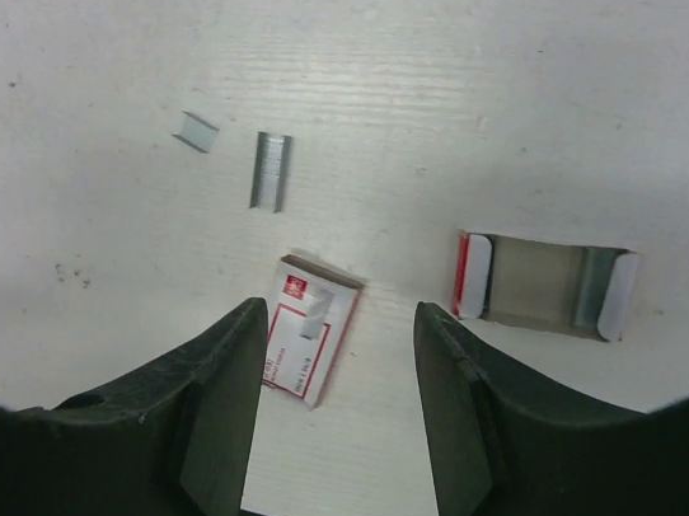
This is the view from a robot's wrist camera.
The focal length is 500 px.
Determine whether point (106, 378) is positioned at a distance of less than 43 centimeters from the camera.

yep

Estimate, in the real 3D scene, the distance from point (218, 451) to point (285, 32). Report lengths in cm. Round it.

About 18 centimeters.

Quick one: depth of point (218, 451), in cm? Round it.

That's 10 centimeters.

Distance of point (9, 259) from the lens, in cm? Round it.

About 28 centimeters.

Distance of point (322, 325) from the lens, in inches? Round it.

That's 9 inches.

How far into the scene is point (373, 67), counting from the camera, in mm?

214 millimeters, roughly.

